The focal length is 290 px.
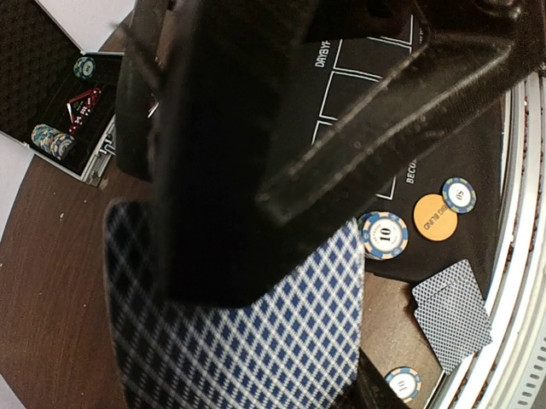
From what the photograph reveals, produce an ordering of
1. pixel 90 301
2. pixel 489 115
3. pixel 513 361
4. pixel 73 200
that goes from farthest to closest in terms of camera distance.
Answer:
pixel 73 200
pixel 90 301
pixel 489 115
pixel 513 361

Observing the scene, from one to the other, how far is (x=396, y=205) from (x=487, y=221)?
10.4 centimetres

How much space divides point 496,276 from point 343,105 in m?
0.255

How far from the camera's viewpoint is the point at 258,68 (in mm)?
24

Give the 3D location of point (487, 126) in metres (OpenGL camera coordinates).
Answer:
(0.247, 0.103, -0.272)

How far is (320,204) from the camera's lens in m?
0.038

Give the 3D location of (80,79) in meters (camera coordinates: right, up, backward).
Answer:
(-0.359, 0.238, -0.389)

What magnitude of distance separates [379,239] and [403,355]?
0.123 m

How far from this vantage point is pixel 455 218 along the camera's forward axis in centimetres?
25.5

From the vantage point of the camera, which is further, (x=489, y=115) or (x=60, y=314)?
(x=60, y=314)

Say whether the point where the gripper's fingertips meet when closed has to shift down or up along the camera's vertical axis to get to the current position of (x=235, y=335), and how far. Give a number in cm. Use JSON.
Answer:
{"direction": "up", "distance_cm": 2.8}

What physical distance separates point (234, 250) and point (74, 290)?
0.400 metres

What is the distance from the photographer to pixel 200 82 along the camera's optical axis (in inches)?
0.92

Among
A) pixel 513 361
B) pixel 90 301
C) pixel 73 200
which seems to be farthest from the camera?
pixel 73 200

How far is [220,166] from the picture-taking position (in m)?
0.028

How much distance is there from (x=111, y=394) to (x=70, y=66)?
0.530 m

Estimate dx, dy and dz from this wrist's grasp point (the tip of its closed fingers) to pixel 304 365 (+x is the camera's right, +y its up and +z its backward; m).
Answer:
(0.005, 0.016, 0.032)

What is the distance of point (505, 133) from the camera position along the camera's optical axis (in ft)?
0.895

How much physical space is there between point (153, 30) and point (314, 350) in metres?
0.099

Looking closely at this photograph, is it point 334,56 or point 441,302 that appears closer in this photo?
point 441,302

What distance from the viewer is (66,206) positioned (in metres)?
0.344

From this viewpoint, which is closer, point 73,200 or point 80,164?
point 80,164

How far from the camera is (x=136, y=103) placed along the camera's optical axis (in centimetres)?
7.4

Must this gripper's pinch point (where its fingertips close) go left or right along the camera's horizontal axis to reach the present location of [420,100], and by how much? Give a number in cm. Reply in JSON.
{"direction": "right", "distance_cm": 2.0}

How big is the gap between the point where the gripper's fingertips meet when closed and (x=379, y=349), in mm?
194

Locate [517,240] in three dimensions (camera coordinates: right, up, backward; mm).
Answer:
(262, -31, -244)

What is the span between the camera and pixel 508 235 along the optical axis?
0.811ft
